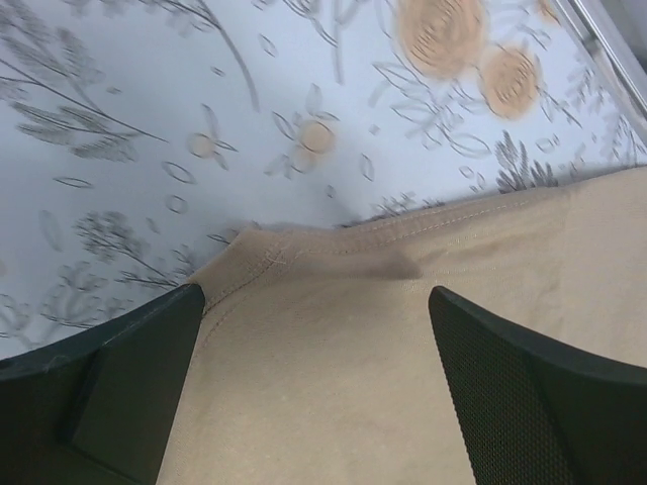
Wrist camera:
Looking through the camera, the spot at (554, 158) is about 180 mm away.
From the camera's viewpoint, the closer of the spot at (548, 94) and the spot at (111, 286) is the spot at (111, 286).
The spot at (568, 252) lies at roughly 198 mm from the camera.
The distance from the camera to the spot at (449, 147) comes out to 165 mm.
Measured point to point, the spot at (554, 158) and the spot at (568, 252) are 50 mm apart.
The depth of the spot at (409, 116) is 156 mm.
